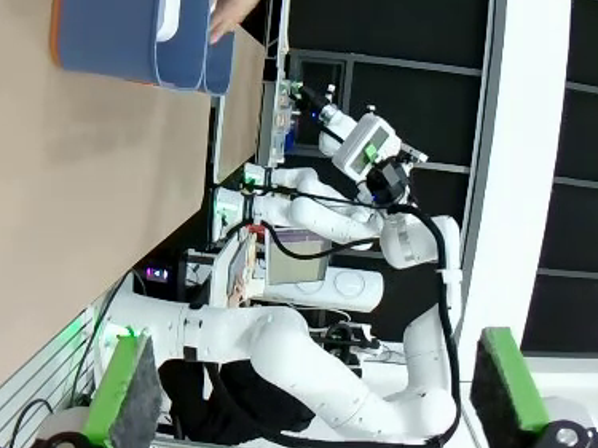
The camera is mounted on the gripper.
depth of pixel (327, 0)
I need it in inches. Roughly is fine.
161in

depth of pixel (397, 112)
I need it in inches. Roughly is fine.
166in

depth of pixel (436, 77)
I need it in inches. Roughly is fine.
163in

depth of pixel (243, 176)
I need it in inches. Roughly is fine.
96in

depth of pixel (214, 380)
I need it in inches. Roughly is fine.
84in

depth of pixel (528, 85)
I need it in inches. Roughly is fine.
154in

